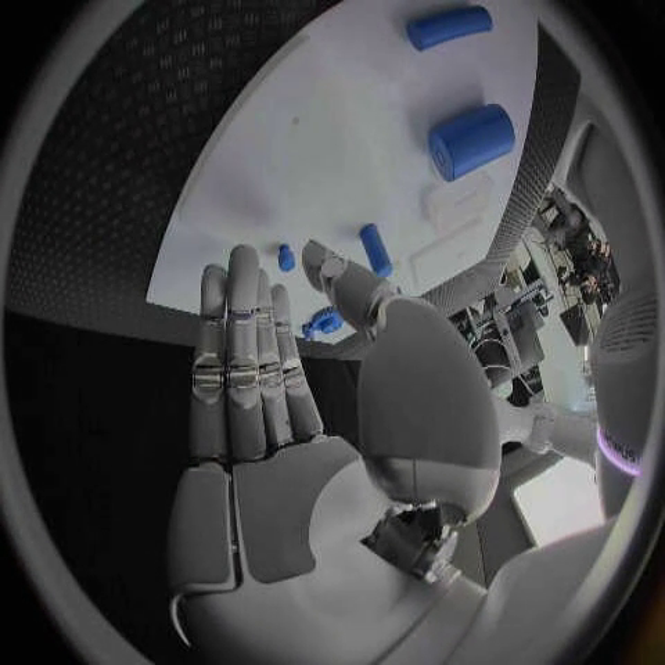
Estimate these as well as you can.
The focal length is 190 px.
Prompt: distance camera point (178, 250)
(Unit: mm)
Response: That's 114 mm.

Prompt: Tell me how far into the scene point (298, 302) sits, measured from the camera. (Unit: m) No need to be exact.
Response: That's 0.25 m.

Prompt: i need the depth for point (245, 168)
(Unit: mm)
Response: About 90 mm from the camera.

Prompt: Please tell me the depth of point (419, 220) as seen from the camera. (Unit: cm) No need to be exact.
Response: Around 17 cm.

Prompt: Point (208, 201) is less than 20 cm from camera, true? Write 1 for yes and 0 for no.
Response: 1

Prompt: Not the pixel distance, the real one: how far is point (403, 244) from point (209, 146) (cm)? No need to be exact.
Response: approx 20 cm

